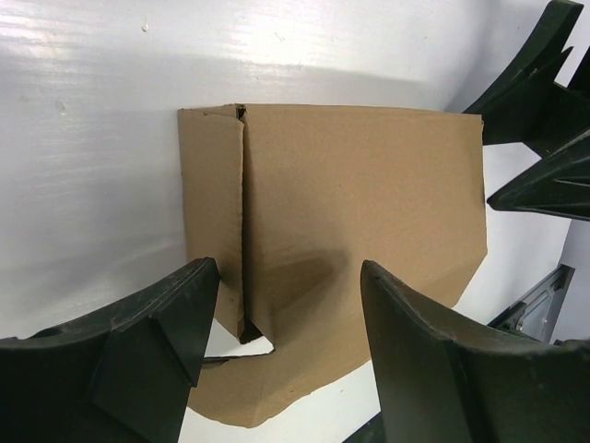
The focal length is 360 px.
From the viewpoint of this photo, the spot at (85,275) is six inches away.
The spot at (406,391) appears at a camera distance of three inches.
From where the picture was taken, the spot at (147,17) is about six inches away.
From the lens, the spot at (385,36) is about nine inches away.
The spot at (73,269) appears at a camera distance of six inches.
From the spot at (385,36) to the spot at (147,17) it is six inches.
